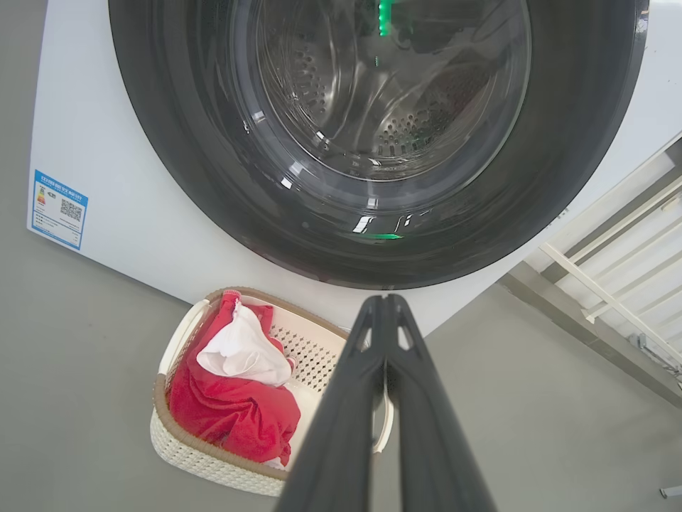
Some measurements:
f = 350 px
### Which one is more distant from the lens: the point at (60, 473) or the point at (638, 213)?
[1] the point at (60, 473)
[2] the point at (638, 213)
[2] the point at (638, 213)

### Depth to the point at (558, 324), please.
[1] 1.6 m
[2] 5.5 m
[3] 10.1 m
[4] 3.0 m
[1] 1.6 m

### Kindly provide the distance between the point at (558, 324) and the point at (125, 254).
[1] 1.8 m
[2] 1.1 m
[1] 1.8 m

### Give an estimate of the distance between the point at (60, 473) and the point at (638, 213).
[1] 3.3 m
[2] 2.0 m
[2] 2.0 m

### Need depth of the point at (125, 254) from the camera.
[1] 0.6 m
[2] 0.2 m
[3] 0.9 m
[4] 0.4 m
[1] 0.6 m

